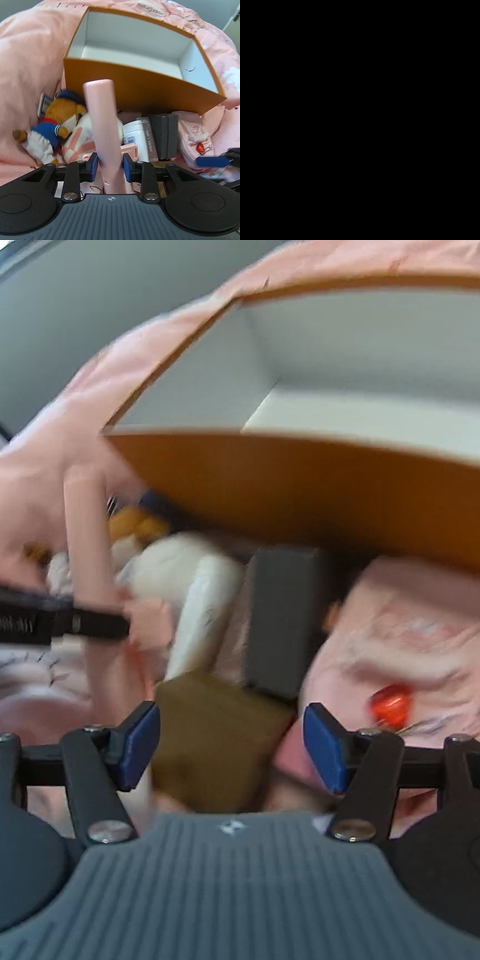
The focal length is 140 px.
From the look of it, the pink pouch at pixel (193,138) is 9.0 inches from the camera.
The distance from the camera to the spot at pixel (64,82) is 9.7 inches.
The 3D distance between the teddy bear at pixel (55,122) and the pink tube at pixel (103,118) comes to 4.5 inches.
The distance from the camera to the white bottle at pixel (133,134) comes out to 8.5 inches.
